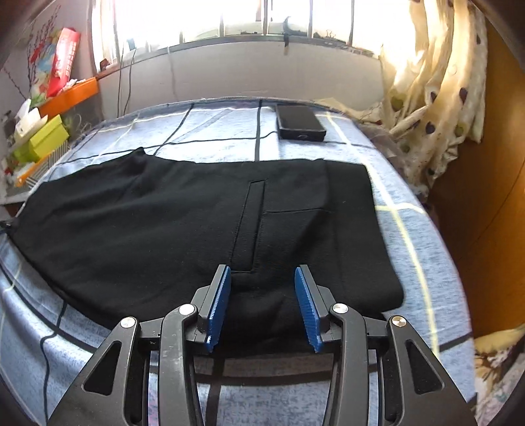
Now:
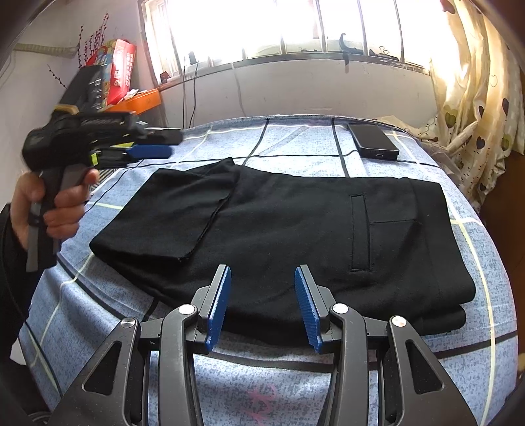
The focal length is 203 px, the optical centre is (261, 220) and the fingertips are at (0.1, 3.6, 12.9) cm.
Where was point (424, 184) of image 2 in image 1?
[342, 167]
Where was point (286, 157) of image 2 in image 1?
[198, 143]
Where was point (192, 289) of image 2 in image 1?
[88, 290]
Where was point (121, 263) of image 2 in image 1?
[40, 266]
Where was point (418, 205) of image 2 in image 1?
[330, 191]
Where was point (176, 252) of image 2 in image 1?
[79, 251]
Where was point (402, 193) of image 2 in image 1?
[312, 177]
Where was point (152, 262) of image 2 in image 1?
[58, 263]
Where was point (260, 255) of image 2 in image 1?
[141, 253]
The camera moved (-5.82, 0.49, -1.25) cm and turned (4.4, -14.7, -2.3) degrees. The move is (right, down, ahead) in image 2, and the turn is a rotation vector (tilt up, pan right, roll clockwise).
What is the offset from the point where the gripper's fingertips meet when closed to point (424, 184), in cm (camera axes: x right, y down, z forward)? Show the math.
Same point in image 1: (342, 167)
Lens distortion: too large to triangulate
Depth: about 17.9 cm
Right of the camera: about 19.2 cm
Down from the camera: about -4.1 cm
From the fingertips = (right, down, depth) - fingertips = (19.2, -4.1, 17.9) - (0.1, 3.6, 12.9) = (19.1, -7.7, 5.0) cm
Would the fingertips close on that exact spot? no
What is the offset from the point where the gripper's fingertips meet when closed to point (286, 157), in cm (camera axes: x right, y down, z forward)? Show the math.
Same point in image 1: (198, 143)
Lens distortion: too large to triangulate
Depth: about 33.3 cm
Right of the camera: about 4.2 cm
Down from the camera: about -10.6 cm
From the fingertips = (right, down, depth) - fingertips = (4.2, -10.6, 33.3) - (0.1, 3.6, 12.9) = (4.1, -14.2, 20.4) cm
Would the fingertips close on that exact spot? no
